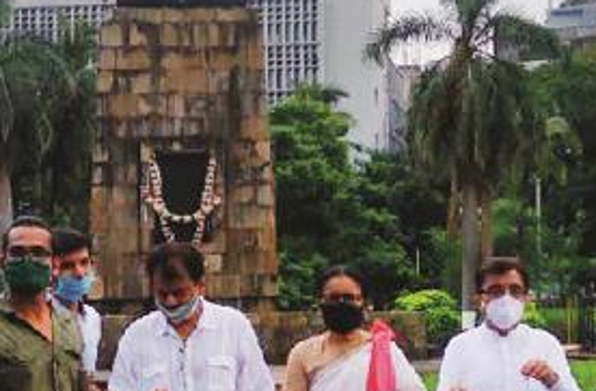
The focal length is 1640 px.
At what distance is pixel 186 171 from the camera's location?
13.3 metres

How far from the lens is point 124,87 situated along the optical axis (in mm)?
13349

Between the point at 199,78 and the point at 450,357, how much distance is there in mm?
6714

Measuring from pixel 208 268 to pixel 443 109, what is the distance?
25386 mm

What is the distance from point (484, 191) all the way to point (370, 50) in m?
4.45

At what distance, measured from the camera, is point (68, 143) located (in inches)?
1595

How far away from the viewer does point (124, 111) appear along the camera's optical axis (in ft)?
43.8

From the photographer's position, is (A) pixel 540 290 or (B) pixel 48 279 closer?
(B) pixel 48 279

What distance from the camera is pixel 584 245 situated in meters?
52.8

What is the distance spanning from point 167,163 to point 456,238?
3255 cm

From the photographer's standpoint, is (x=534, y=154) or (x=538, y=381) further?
(x=534, y=154)

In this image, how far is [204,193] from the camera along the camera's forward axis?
1326cm

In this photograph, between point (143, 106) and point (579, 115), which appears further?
point (579, 115)

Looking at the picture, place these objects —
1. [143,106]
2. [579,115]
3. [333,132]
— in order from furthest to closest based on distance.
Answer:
[579,115] > [333,132] > [143,106]

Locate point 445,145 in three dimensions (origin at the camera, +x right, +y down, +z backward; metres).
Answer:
(3.45, -1.16, -38.32)

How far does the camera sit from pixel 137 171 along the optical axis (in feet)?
43.6

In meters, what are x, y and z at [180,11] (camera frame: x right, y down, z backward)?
(-0.97, -1.51, -13.45)

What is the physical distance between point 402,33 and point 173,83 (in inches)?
982

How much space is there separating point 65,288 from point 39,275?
125 centimetres

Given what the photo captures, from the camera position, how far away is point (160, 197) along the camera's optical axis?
521 inches

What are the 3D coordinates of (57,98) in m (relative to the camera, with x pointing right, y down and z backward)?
(-5.90, -2.38, -40.06)

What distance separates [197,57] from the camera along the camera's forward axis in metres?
13.4

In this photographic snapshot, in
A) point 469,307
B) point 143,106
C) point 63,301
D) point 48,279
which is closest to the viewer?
point 48,279
